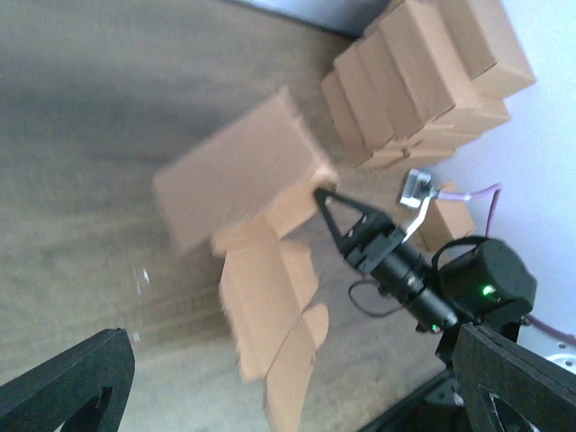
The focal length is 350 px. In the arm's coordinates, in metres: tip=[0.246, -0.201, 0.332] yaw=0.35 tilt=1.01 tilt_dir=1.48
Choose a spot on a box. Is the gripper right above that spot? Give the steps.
Box: at (244, 172)
Spot straight below the gripper: (110, 372)
Error right in the image ~ 0.011 m
Error up in the image ~ 0.091 m
Image right, in the arm's axes = (cos(yaw), sin(yaw)) = (cos(0.35), sin(0.35)) = (0.939, 0.343)
Image up, in the arm's axes = (-sin(yaw), cos(yaw)) = (-0.343, 0.939)
Move = error right * image right + error up * image up = 0.011 * (0.939, 0.343) + 0.091 * (-0.343, 0.939) = (-0.021, 0.089) m
New position = tip + move = (0.246, -0.201) + (-0.021, 0.089) = (0.225, -0.112) m
Length of the move = sqrt((-0.021)**2 + 0.089**2) = 0.091 m
Lined up (within 0.02 m)? 0.091 >= 0.02, so no
